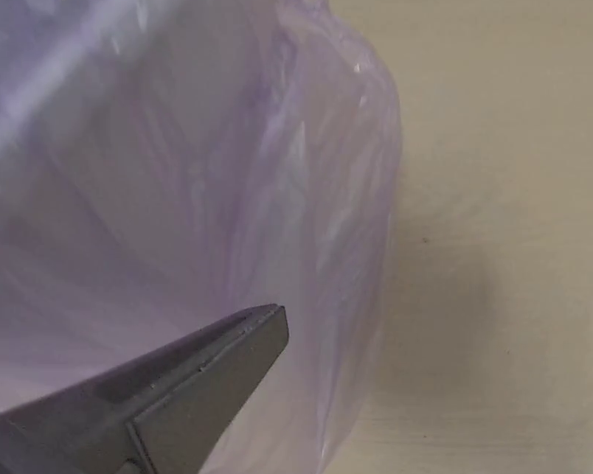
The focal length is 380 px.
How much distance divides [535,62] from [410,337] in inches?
10.25

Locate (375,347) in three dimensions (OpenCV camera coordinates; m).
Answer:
(0.049, 0.075, 0.261)

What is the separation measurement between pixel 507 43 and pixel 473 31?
0.131ft

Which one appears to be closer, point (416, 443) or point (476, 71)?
point (416, 443)

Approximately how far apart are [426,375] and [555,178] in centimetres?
16.8

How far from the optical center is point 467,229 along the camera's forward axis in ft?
0.840

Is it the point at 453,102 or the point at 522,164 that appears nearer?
the point at 522,164

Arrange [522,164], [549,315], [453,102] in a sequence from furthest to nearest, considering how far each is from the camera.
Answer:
[453,102], [522,164], [549,315]

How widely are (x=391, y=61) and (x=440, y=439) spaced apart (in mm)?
319

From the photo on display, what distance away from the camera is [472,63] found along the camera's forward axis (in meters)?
0.299

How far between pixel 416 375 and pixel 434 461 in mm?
55

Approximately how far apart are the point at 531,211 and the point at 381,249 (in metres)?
0.112

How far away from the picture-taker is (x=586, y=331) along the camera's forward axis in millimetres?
200

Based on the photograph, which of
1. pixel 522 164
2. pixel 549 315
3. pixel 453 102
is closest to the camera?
pixel 549 315

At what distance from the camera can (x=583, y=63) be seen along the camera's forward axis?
0.249 meters

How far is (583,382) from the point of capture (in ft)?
0.634

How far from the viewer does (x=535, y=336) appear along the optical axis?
21.5 centimetres

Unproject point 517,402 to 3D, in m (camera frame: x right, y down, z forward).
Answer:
(0.123, 0.110, 0.210)

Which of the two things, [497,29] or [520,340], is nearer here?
[520,340]

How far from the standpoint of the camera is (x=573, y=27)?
0.864ft

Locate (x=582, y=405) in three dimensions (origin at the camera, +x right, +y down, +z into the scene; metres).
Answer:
(0.157, 0.116, 0.190)

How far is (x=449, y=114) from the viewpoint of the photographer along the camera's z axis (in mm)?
293

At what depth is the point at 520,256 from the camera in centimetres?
23.4
